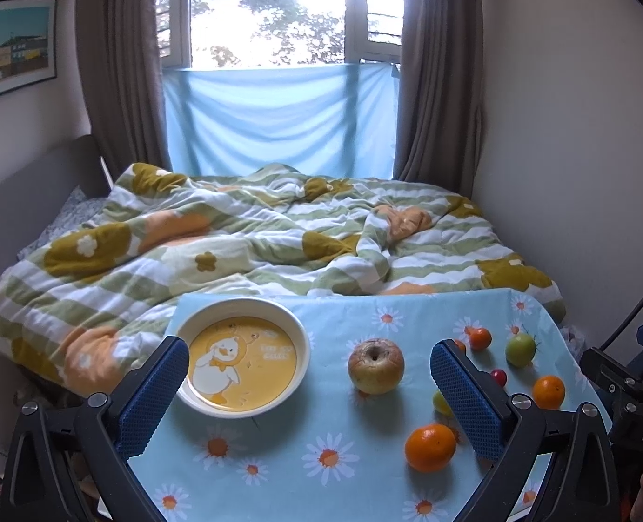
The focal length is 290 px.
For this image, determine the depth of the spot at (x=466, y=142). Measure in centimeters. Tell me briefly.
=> Somewhere near 130.8 centimetres.
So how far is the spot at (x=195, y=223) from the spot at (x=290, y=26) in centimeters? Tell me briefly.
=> Just about 117.4 centimetres.
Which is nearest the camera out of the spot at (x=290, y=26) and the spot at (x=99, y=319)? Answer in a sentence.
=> The spot at (x=99, y=319) is nearer the lens.
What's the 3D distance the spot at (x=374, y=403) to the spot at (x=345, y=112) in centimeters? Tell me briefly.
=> ~148.6 centimetres
